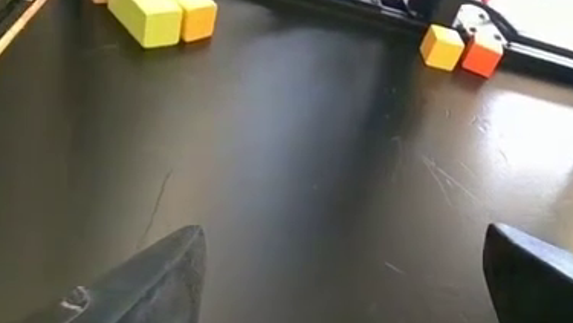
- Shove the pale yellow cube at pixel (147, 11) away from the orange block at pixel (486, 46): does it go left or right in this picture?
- left
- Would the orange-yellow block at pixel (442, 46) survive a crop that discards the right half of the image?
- no
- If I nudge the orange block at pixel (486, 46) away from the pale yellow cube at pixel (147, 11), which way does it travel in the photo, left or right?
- right
